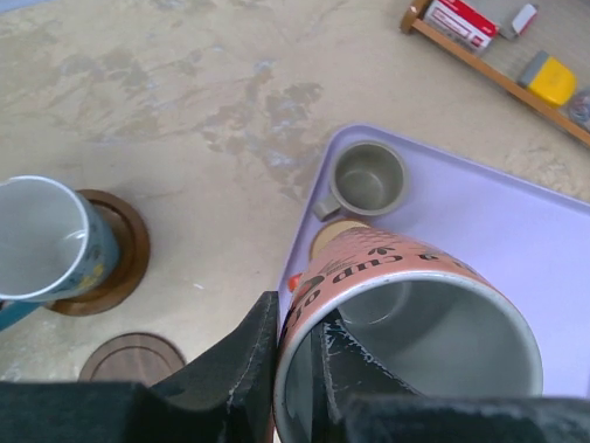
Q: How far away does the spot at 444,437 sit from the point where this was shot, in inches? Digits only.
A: 1.2
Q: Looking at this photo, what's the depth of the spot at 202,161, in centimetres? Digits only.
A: 43.5
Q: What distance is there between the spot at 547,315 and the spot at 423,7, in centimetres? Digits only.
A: 32.3
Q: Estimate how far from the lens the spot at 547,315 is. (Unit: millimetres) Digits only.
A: 413
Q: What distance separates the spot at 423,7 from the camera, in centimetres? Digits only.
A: 44.5
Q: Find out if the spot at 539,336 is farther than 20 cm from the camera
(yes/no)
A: Yes.
